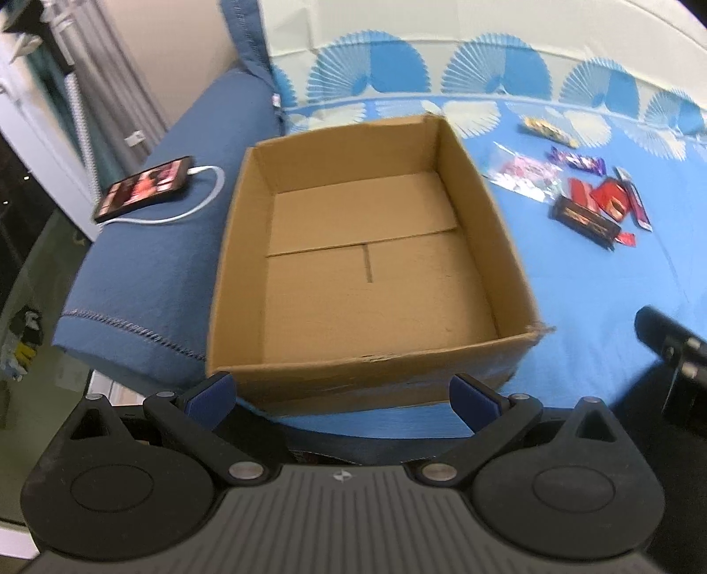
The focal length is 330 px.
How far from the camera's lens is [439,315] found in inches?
14.10

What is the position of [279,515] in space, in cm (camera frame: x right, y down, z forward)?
(-1.1, 3.8, 4.7)

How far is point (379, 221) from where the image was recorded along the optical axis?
441 millimetres

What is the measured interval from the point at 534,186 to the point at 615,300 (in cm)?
23.0

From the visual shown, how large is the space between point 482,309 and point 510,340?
0.435ft

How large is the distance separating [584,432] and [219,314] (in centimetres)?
28.8

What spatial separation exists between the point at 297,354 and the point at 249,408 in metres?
0.082

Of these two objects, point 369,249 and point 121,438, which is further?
point 369,249

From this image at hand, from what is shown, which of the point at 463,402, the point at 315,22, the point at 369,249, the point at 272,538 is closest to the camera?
the point at 272,538

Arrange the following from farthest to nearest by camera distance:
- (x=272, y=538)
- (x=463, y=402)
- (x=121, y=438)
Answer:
1. (x=463, y=402)
2. (x=121, y=438)
3. (x=272, y=538)

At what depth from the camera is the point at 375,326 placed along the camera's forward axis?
36.3 cm

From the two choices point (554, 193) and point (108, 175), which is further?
point (108, 175)

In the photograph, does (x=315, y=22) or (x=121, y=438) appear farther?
(x=315, y=22)

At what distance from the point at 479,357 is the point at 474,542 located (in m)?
0.219

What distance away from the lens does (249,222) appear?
390 mm

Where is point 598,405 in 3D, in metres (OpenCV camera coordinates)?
(0.077, 0.034, 0.074)

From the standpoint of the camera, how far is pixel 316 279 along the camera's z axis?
1.342ft

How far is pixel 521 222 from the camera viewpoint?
43.6 centimetres

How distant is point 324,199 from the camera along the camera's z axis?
0.481m

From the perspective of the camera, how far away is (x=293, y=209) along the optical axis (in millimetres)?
482

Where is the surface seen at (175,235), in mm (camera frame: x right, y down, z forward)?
(-198, -70, 342)

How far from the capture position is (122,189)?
0.369 metres

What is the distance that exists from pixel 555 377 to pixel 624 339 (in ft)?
0.414
